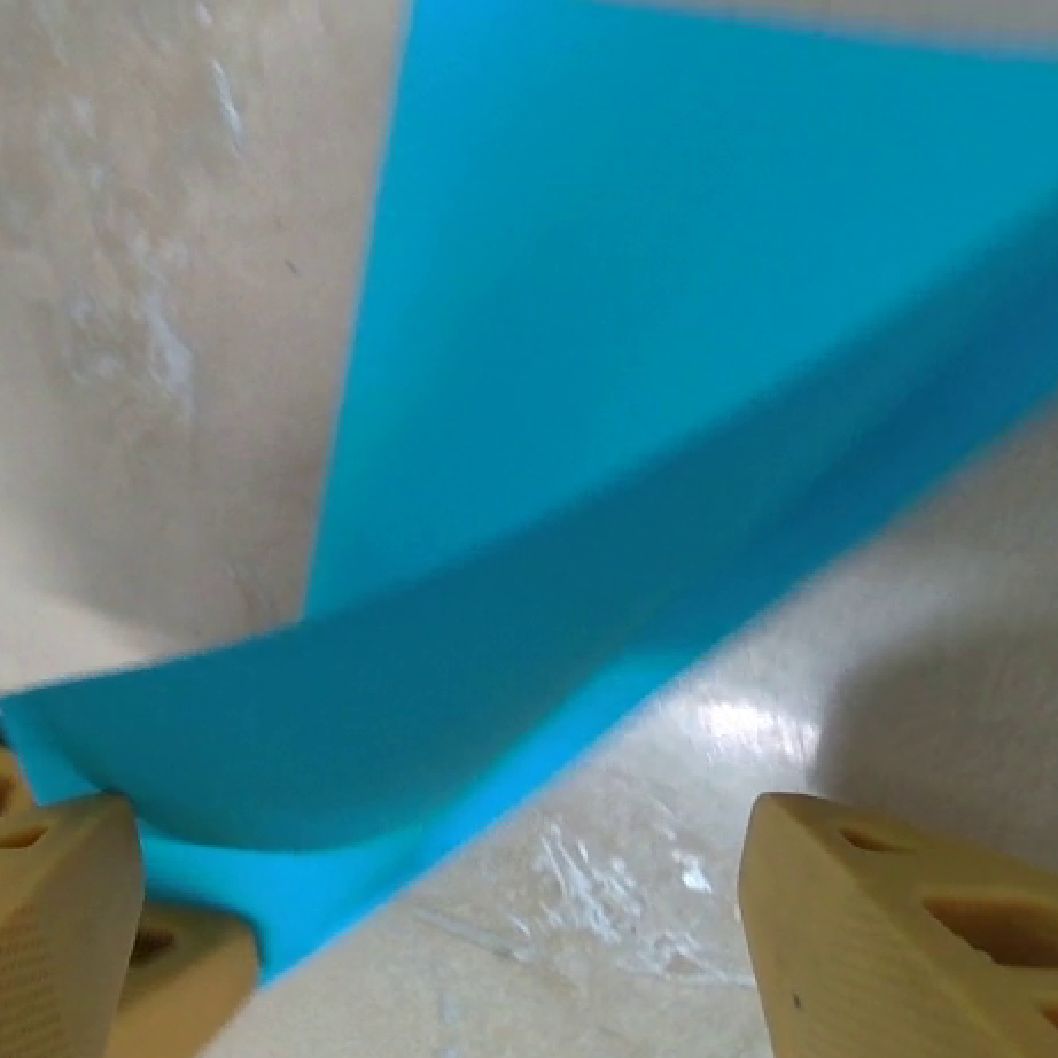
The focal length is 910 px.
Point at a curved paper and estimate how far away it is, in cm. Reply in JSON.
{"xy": [625, 425], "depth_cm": 9.8}
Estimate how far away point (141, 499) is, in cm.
17.1
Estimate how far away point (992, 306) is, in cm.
7.4
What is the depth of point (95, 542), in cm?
18.8
